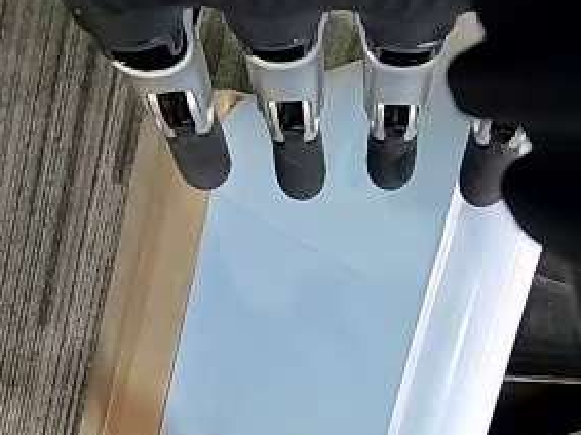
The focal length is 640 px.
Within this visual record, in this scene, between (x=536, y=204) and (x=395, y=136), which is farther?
(x=395, y=136)

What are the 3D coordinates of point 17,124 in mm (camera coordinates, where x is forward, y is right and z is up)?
(579, -228, 75)

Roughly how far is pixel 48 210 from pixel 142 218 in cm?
9.0

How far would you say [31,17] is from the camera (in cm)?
57.9

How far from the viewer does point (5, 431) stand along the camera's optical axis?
59.3 cm

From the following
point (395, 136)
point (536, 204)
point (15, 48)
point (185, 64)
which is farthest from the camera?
point (15, 48)

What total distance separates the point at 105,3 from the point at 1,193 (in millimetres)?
538

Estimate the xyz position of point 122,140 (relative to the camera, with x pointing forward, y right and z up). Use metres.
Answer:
(0.611, -0.151, 0.066)

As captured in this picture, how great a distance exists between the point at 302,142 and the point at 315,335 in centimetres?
12.1

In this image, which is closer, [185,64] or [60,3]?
[185,64]

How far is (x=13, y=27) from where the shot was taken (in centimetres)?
57.5

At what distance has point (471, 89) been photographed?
0.068 metres

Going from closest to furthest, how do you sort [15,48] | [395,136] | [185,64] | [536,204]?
[536,204], [185,64], [395,136], [15,48]

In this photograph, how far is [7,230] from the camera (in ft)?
1.909

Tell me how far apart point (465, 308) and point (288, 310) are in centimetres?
13.3

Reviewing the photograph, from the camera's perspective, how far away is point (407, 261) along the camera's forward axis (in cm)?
22.0

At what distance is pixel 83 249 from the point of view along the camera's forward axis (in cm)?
60.6

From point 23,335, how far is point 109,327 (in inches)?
3.00

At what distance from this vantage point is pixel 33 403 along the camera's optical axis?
0.601m

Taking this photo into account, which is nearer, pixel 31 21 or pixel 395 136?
pixel 395 136

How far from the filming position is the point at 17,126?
1.901 feet

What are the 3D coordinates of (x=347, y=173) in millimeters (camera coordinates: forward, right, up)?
(279, 25, 18)

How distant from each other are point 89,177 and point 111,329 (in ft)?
0.452
